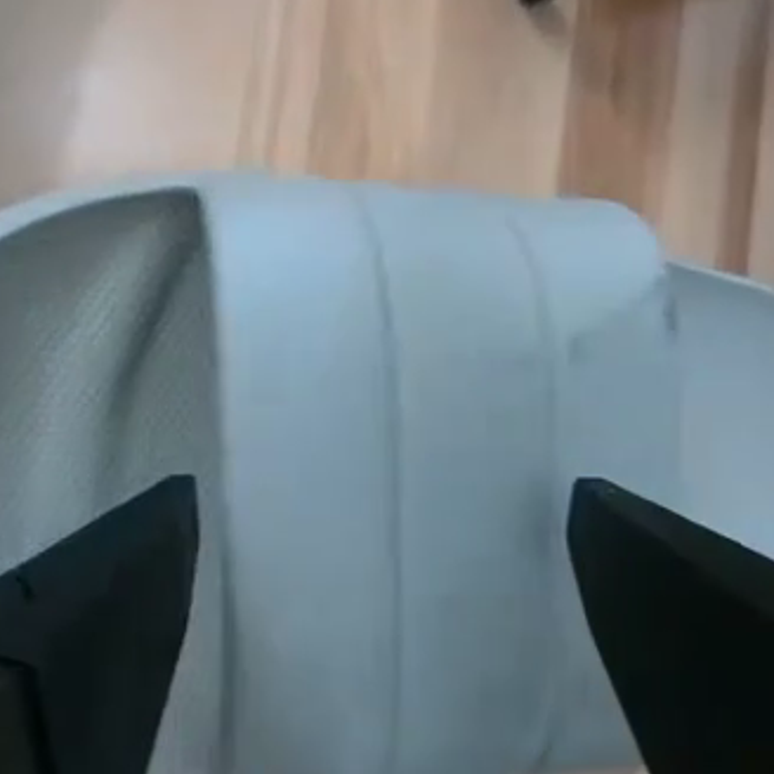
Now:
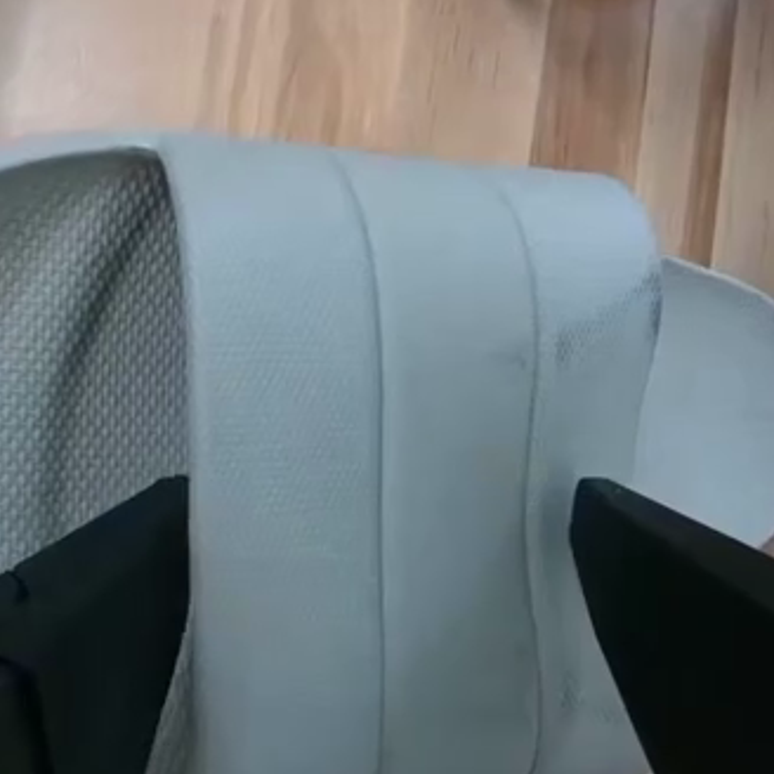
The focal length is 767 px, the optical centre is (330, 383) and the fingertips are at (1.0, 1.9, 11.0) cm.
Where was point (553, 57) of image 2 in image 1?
[578, 81]
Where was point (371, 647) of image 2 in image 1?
[388, 635]
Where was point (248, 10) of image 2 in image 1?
[282, 57]
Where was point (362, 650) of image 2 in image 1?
[379, 638]
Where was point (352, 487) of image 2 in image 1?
[369, 486]
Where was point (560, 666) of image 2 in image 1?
[574, 653]
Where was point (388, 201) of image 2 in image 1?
[398, 230]
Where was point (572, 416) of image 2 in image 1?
[577, 417]
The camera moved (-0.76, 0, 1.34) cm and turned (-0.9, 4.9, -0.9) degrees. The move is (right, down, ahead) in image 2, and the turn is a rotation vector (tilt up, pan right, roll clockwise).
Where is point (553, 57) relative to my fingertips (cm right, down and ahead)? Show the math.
Same point in image 1: (578, 81)
Lens distortion: small
Corrected for the turn = (578, 81) rotated by (0.9, -4.9, 0.9) degrees = (513, 78)
Shift in x = 513 - 553 = -40 px
Pixels from centre = 513 - 330 = 183 px
Depth = (focal length * move right - pixels from centre * move ahead) / shift = (767 * (-0.76) - 183 * 1.34) / (-40) = (-582.92 - 245.22) / (-40) = -828.14 / (-40) = 20.7 cm
Right of the camera = (x - centre x) * depth / focal length = (553 - 330) * 20.7 / 767 = 6.0 cm
Down from the camera = (y - centre y) * depth / focal length = (57 - 383) * 20.7 / 767 = -8.8 cm
Offset = (right, down, depth) - fingertips = (6.0, -8.8, 20.7) - (1.0, 1.9, 11.0) = (5.0, -10.7, 9.7) cm
Between the fingers? no
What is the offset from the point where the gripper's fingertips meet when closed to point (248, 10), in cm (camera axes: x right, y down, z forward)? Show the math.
Same point in image 1: (282, 57)
Lens distortion: small
Corrected for the turn = (282, 57) rotated by (0.9, -4.9, 0.9) degrees = (220, 38)
Shift in x = 220 - 248 = -28 px
Pixels from centre = 220 - 330 = -110 px
Depth = (focal length * move right - pixels from centre * move ahead) / shift = (767 * (-0.76) - (-110) * 1.34) / (-28) = (-582.92 - (-147.4)) / (-28) = -435.52 / (-28) = 15.6 cm
Right of the camera = (x - centre x) * depth / focal length = (248 - 330) * 15.6 / 767 = -1.7 cm
Down from the camera = (y - centre y) * depth / focal length = (10 - 383) * 15.6 / 767 = -7.6 cm
Offset = (right, down, depth) - fingertips = (-1.7, -7.6, 15.6) - (1.0, 1.9, 11.0) = (-2.7, -9.5, 4.6) cm
Between the fingers? no
